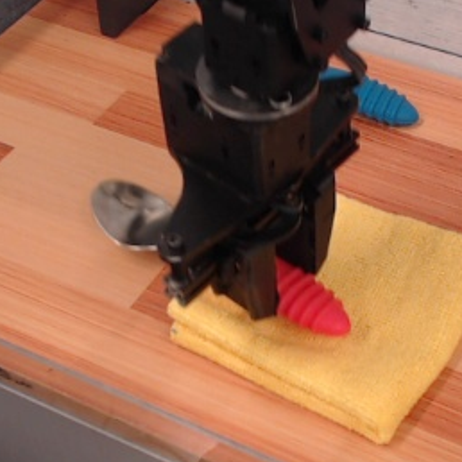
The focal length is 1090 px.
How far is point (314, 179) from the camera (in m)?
0.412
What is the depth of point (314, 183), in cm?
41.2
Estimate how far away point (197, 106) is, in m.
0.368
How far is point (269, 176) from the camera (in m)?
0.374
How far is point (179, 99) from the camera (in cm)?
37.3
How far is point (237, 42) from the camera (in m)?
0.337
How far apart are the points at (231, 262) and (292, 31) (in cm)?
9.7
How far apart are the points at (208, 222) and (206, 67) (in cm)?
5.4
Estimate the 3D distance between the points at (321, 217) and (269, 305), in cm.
4.0
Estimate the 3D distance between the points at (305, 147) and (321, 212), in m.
0.038
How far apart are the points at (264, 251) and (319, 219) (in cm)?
3.5
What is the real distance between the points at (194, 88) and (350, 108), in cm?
7.2
